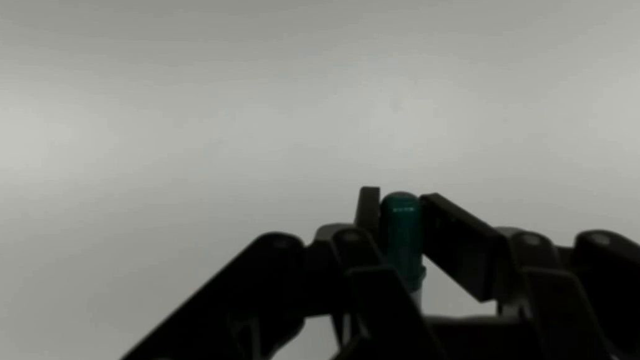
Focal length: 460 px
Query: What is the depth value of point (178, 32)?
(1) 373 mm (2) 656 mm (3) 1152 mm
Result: 1
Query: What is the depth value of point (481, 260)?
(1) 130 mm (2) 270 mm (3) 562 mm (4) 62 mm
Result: 1
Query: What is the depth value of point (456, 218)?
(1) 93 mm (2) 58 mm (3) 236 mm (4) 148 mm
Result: 4
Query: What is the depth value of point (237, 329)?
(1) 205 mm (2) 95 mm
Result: 2
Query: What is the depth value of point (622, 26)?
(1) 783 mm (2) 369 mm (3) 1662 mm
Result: 2
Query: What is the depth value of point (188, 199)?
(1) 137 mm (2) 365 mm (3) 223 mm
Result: 2
